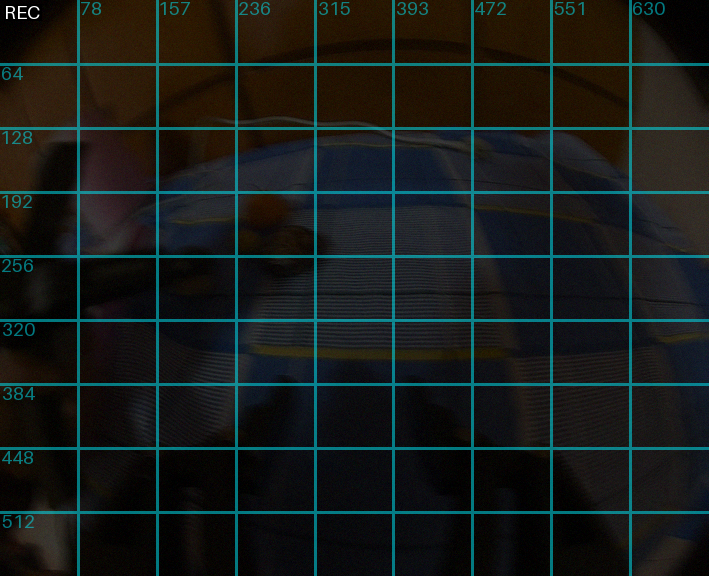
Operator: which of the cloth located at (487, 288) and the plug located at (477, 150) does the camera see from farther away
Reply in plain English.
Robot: It would be the plug.
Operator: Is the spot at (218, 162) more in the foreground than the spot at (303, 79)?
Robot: No
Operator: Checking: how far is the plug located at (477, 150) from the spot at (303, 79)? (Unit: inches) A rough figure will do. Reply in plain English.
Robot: Estimated: 11 in.
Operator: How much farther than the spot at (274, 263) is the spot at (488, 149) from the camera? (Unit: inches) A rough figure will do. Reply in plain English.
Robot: Close to 3 in.
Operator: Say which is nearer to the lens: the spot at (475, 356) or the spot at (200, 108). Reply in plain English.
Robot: Looks like the spot at (475, 356).
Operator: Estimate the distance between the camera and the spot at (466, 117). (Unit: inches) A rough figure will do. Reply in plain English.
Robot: Approximately 13 in.
